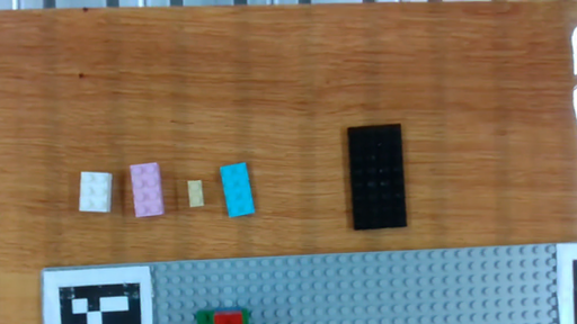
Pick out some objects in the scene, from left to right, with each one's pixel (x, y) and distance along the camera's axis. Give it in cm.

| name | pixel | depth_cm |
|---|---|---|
| white lego brick | [95, 188] | 30.7 |
| pink lego brick | [145, 178] | 30.5 |
| white lego brick | [195, 190] | 30.7 |
| blue lego brick | [236, 180] | 31.2 |

